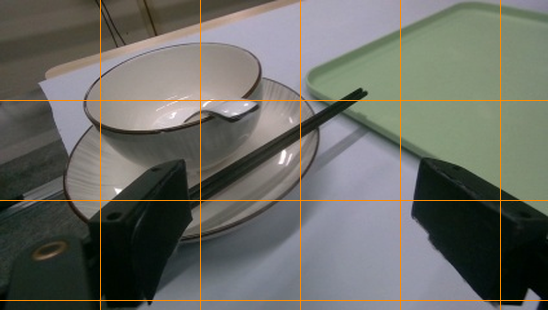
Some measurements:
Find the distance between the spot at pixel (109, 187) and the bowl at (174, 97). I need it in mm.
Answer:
85
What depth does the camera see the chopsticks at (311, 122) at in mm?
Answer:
199
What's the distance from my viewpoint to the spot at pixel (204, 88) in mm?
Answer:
229
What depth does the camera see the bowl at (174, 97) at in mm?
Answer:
230
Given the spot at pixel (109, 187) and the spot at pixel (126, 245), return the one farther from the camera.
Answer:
spot at pixel (109, 187)
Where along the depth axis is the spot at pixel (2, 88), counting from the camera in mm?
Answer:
1131
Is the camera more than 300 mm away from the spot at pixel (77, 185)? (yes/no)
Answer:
no
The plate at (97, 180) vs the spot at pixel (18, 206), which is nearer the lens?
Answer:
plate at (97, 180)
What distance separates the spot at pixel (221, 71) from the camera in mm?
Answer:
223
